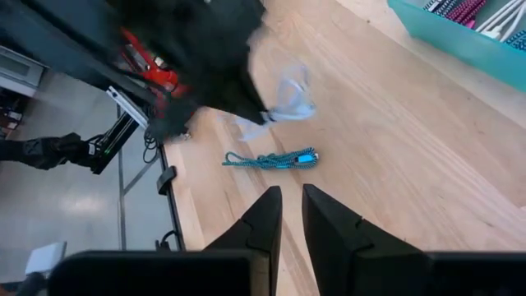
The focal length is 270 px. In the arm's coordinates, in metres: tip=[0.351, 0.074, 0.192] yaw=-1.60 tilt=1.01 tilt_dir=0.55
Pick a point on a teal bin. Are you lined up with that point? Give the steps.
Teal bin: at (486, 53)
Going straight down, the gripper lands at: (415, 237)
Gap right in the picture ~ 0.093 m
Gap up in the picture ~ 0.139 m
Picture right, in the arm's axes = (cos(yaw), sin(yaw)) = (cos(-1.60), sin(-1.60)) = (-0.029, -1.000)
Picture up, in the arm's axes = (-sin(yaw), cos(yaw)) = (1.000, -0.029)
Move = gap right * picture right + gap up * picture up = 0.093 * (-0.029, -1.000) + 0.139 * (1.000, -0.029) = (0.136, -0.097) m
Goal = tip + move = (0.351, 0.074) + (0.136, -0.097) = (0.487, -0.023) m
Distance to move = sqrt(0.136**2 + (-0.097)**2) = 0.167 m
Lined up (within 0.02 m)? 0.167 >= 0.02, so no
